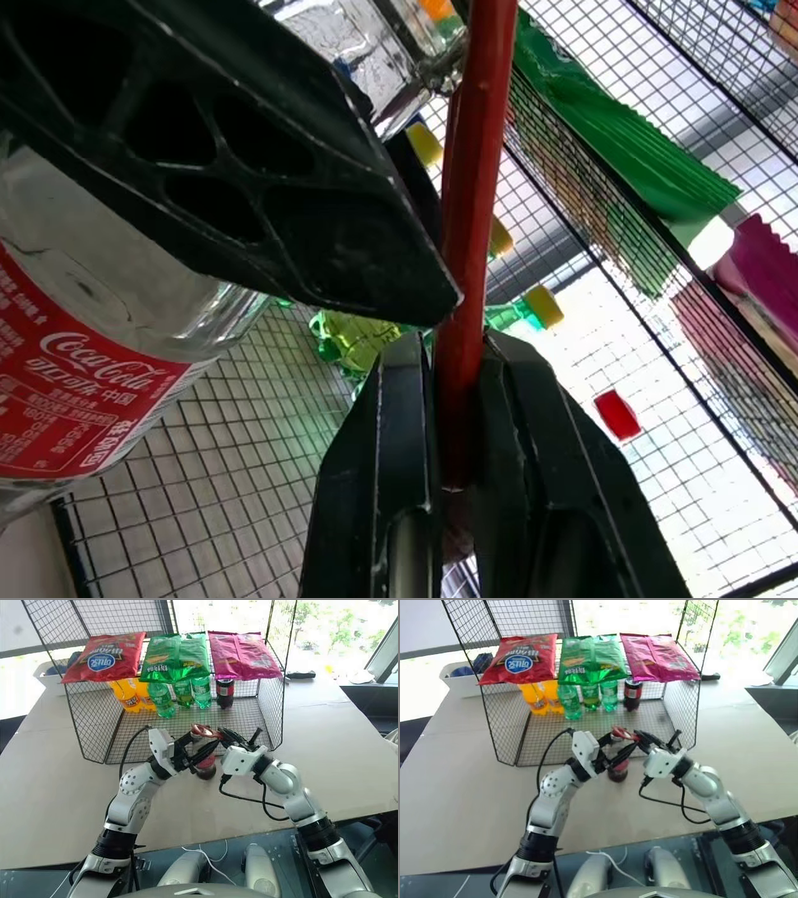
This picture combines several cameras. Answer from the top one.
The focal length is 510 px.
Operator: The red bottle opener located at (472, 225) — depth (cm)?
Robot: 7.2 cm
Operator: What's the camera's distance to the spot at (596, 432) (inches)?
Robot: 2.7 in
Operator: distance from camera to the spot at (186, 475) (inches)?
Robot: 8.0 in
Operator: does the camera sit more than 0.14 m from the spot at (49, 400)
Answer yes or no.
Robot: no
